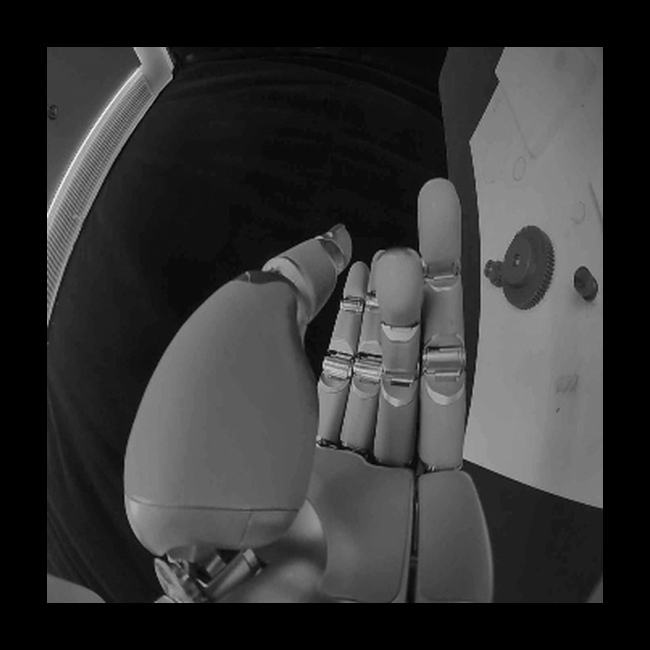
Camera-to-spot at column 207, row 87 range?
0.771 m
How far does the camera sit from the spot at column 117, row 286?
0.582 m
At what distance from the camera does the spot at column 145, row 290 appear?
0.585 m
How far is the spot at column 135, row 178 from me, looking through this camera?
0.669 m
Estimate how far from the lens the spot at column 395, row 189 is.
0.667 m
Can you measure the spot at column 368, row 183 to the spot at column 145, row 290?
0.804 m
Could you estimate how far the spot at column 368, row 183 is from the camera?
0.667 m
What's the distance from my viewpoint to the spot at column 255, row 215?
0.634 m
